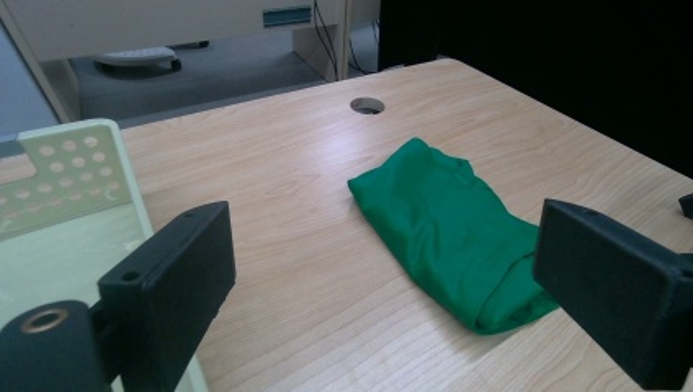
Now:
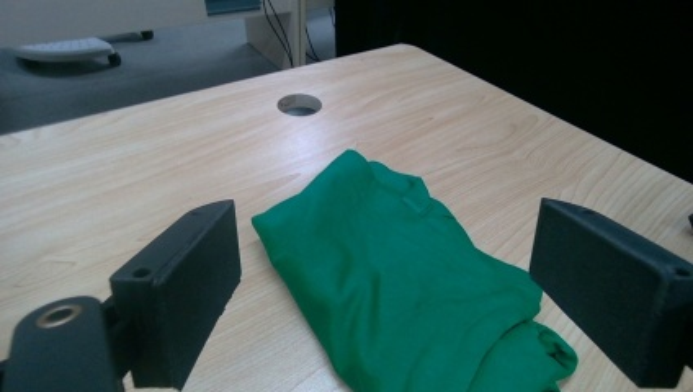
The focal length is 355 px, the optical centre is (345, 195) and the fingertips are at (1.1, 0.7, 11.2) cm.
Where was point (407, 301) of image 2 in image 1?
[458, 237]
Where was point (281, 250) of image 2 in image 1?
[371, 201]
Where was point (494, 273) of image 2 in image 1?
[520, 226]
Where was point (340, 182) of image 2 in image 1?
[409, 159]
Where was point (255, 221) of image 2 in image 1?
[351, 182]
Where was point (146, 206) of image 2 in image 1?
[267, 172]
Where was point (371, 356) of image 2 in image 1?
[436, 265]
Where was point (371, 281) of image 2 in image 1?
[433, 224]
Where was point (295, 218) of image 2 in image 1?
[379, 181]
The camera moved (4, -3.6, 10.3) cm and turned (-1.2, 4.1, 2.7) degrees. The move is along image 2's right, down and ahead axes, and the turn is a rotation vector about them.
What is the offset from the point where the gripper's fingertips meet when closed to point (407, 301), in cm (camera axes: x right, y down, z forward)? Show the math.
Same point in image 1: (458, 237)
Lens distortion: small
Without the rotation = (458, 237) rotated by (1.2, -4.1, -2.7) degrees = (432, 224)
Shift in y = 224 - 301 = -77 px
Pixels from centre = 224 - 195 = 29 px
Depth = (focal length × move down - pixels from centre × move ahead) / shift = (355 × (-3.6) - 29 × 10.3) / (-77) = (-1278 - 298.7) / (-77) = -1576.7 / (-77) = 20.5 cm
Right of the camera = (x - centre x) × depth / focal length = (407 - 345) × 20.5 / 355 = 3.6 cm
Down from the camera = (y - centre y) × depth / focal length = (301 - 195) × 20.5 / 355 = 6.1 cm
Offset = (right, down, depth) - fingertips = (3.6, 6.1, 20.5) - (1.1, 0.7, 11.2) = (2.5, 5.4, 9.3) cm
Would the fingertips close on that exact spot? no
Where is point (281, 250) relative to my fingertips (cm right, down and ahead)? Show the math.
Same point in image 1: (371, 201)
Lens distortion: small
Without the rotation = (371, 201) rotated by (1.2, -4.1, -2.7) degrees = (346, 193)
Shift in x = 346 - 281 = 65 px
Pixels from centre = 346 - 345 = 1 px
Depth = (focal length × move right - pixels from centre × move ahead) / shift = (355 × 4 - 1 × 10.3) / 65 = (1420 - 10.3) / 65 = 1409.7 / 65 = 21.7 cm
Right of the camera = (x - centre x) × depth / focal length = (281 - 345) × 21.7 / 355 = -3.9 cm
Down from the camera = (y - centre y) × depth / focal length = (250 - 195) × 21.7 / 355 = 3.4 cm
Offset = (right, down, depth) - fingertips = (-3.9, 3.4, 21.7) - (1.1, 0.7, 11.2) = (-5.0, 2.7, 10.5) cm
Would the fingertips close on that exact spot? no
